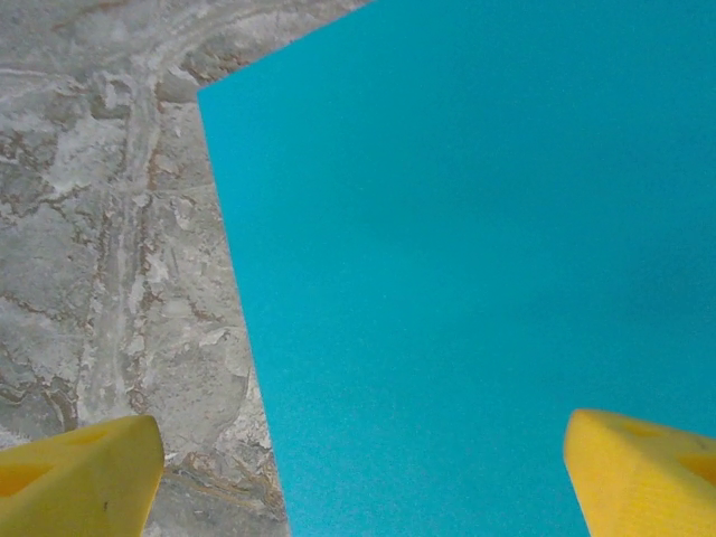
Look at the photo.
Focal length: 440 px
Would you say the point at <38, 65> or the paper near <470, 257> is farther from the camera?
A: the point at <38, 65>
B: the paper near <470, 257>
A: the point at <38, 65>
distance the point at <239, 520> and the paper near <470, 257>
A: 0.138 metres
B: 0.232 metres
A: 0.138 metres
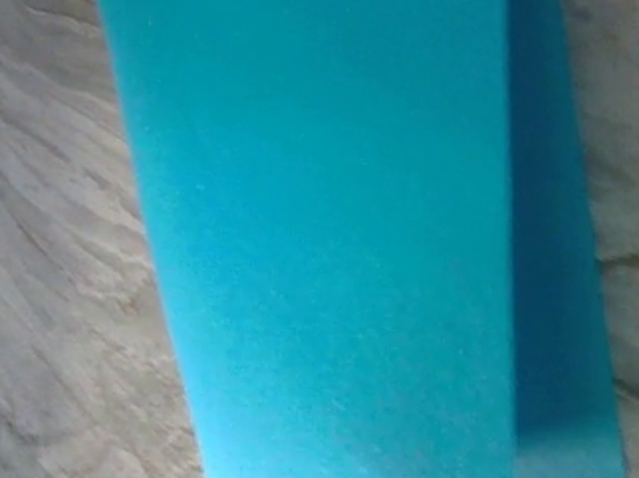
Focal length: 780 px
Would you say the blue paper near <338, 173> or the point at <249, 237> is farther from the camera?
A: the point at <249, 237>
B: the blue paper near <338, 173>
A: the point at <249, 237>
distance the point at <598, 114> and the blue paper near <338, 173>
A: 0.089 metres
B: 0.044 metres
B: 0.044 metres
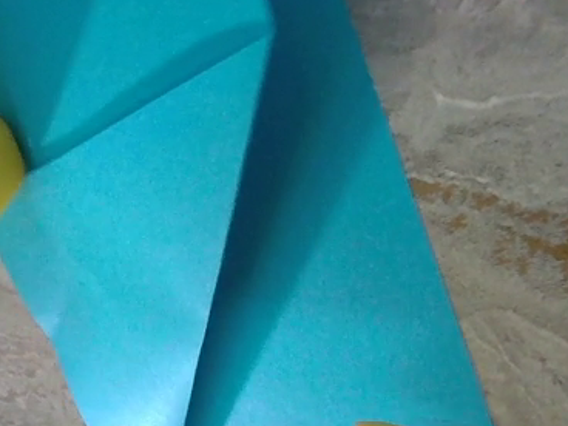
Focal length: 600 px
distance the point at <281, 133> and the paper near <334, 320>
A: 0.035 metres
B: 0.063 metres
A: 0.035 metres
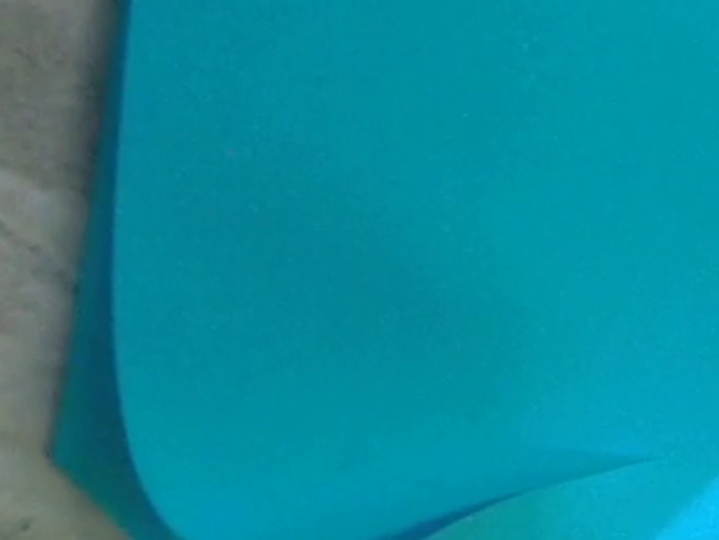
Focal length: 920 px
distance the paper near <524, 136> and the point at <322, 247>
0.023 metres
